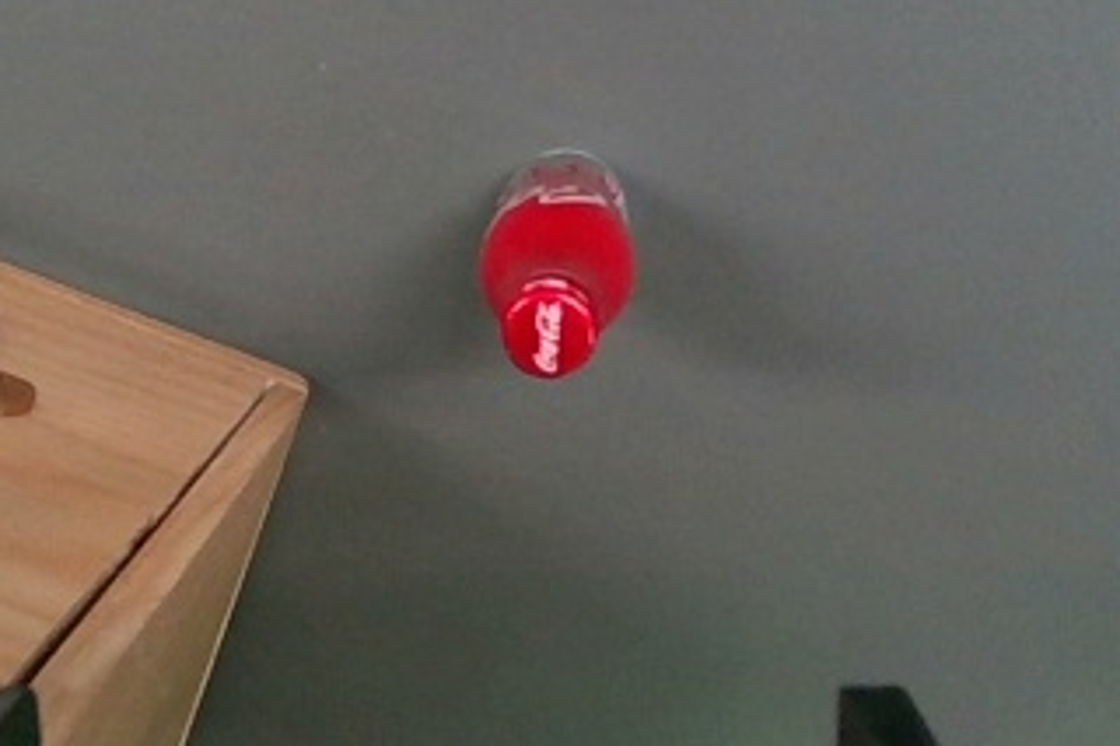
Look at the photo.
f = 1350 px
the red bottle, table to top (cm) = 18.4
